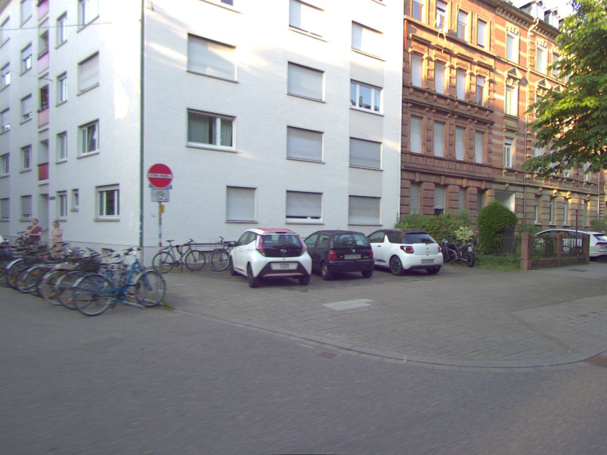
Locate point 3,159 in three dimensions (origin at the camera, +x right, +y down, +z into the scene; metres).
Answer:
(-19.69, -4.29, 24.72)

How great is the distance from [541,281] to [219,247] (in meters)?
10.1

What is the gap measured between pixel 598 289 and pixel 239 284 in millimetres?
9303

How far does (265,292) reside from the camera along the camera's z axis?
28.9 ft

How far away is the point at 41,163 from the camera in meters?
19.9

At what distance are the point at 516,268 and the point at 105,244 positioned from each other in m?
16.0

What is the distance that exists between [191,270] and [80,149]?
981cm

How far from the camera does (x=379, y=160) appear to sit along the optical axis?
19558 mm

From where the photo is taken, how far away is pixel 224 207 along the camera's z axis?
15.2 metres

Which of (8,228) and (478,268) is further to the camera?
(8,228)

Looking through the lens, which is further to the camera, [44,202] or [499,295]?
[44,202]

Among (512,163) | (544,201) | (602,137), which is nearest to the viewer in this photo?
(602,137)

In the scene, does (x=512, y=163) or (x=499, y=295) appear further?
(x=512, y=163)

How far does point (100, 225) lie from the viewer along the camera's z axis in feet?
51.2

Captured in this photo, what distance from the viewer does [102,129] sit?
608 inches

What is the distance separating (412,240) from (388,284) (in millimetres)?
2567

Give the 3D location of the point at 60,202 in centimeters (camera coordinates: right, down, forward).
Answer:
(-1221, -119, 1891)

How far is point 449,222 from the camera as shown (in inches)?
668

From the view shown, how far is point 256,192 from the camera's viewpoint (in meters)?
15.9

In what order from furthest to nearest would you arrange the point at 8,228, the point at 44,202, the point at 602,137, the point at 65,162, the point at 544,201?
the point at 544,201 > the point at 8,228 > the point at 44,202 > the point at 65,162 > the point at 602,137

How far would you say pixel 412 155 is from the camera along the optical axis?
2077cm

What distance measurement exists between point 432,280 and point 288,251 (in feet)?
14.2

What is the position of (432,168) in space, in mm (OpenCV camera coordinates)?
(7377, -3260, 21326)
